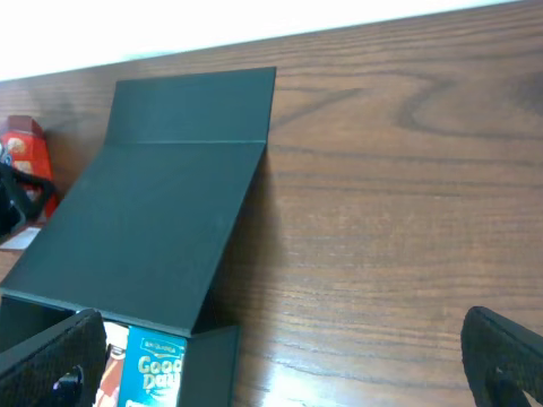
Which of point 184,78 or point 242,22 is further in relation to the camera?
point 184,78

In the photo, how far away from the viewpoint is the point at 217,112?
36.9cm

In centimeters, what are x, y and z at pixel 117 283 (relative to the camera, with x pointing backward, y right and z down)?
(-29.2, -12.2, 6.3)

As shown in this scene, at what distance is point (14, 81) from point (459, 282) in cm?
59.4

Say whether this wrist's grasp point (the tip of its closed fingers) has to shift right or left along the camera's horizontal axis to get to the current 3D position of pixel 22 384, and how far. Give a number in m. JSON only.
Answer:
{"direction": "left", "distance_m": 0.047}

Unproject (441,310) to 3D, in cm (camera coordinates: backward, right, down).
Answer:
(-26.6, 12.5, 7.8)

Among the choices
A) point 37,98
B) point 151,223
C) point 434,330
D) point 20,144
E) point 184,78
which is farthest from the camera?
point 37,98

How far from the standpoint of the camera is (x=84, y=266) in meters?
0.312

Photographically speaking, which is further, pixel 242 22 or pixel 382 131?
pixel 242 22

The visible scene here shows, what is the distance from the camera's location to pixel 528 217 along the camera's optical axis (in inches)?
10.09

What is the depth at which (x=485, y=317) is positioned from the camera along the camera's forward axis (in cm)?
8.5

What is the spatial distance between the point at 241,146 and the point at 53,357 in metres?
0.286

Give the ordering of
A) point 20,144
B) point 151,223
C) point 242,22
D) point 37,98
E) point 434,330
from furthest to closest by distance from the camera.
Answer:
point 37,98 > point 20,144 > point 242,22 > point 151,223 > point 434,330

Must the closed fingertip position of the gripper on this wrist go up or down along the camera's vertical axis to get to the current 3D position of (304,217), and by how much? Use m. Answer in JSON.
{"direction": "up", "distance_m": 0.022}

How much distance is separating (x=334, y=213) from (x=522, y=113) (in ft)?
0.526

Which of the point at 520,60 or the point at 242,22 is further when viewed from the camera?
the point at 242,22

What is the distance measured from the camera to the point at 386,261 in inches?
11.29

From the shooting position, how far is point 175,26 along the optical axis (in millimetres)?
386

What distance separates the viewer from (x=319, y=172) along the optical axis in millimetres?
321

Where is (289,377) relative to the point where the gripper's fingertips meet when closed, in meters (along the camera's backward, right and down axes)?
(-0.203, 0.013, 0.107)

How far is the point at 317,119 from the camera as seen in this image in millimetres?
331

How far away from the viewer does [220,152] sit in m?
0.352

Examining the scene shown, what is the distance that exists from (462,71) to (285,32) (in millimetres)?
170

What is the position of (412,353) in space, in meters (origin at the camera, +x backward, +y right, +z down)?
(-0.268, 0.104, 0.111)

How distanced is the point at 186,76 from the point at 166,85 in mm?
25

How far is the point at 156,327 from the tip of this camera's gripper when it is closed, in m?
0.190

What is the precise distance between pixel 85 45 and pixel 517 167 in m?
0.471
